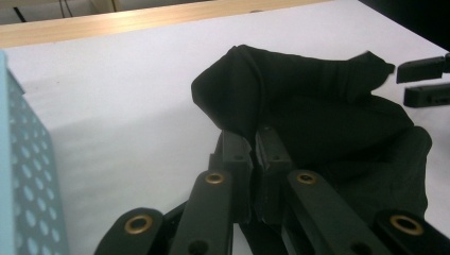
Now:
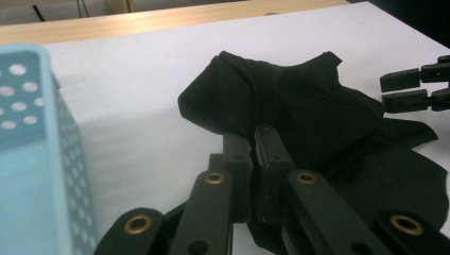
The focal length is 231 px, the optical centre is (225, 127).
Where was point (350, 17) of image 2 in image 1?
[336, 14]
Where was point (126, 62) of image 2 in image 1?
[104, 63]
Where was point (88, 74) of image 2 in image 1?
[63, 77]
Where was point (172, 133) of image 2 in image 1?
[152, 137]
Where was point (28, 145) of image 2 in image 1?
out of view
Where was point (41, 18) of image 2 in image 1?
[23, 20]
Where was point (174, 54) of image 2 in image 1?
[155, 54]
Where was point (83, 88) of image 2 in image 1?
[56, 92]
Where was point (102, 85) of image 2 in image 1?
[77, 88]
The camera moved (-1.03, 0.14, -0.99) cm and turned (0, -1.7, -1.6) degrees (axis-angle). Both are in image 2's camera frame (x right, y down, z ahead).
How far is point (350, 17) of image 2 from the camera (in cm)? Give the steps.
Match in image 1: (336, 14)
Lens distortion: small
Corrected for the turn = (336, 14) rotated by (0, 1.7, 1.6) degrees = (348, 16)
Parallax in x = 348 − 350 = -2 px, too small to triangulate
Depth ≈ 46.1 cm
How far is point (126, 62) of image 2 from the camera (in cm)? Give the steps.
Match in image 1: (104, 63)
Lens distortion: small
Corrected for the turn = (104, 63) rotated by (0, 1.7, 1.6) degrees = (114, 61)
Parallax in x = 114 − 126 = -12 px
Pixels from centre = 114 − 225 = -111 px
Depth = (focal length × move right − pixels from centre × move ahead) / parallax = (231 × (-1.03) − (-111) × (-0.99)) / (-12) = (-237.93 − 109.89) / (-12) = -347.82 / (-12) = 29.0 cm
